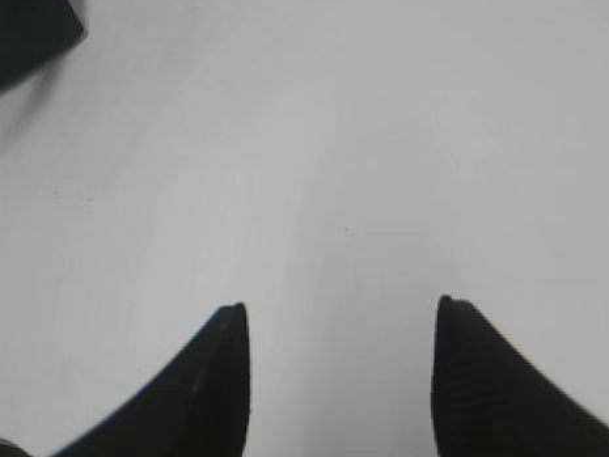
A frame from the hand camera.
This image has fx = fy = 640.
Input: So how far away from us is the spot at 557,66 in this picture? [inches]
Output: 18.4 inches
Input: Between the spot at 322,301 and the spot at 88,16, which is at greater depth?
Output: the spot at 88,16
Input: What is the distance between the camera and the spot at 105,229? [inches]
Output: 15.6 inches
